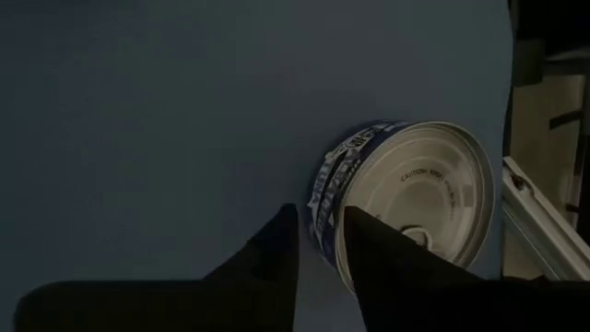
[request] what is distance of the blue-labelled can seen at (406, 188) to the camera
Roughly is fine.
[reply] About 12 centimetres.
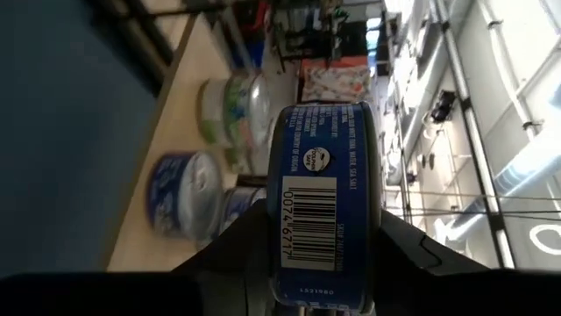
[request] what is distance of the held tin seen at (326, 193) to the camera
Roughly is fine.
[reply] About 8 centimetres.
